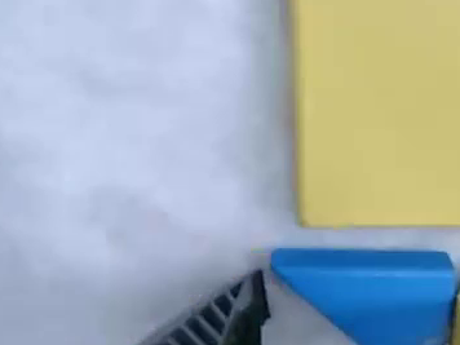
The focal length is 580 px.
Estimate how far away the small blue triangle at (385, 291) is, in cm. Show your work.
Physical size ≈ 2.2 cm
Edge pixels: (347, 336), (419, 251)
Size in the image = √((419 − 347)² + (336 − 251)²) = 111 px
Depth = focal length × physical size ÷ size in the image = 580 × 2.2 ÷ 111 = 11.5 cm
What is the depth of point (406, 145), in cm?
9.5
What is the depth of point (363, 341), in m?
0.114
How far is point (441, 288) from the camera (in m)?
0.108
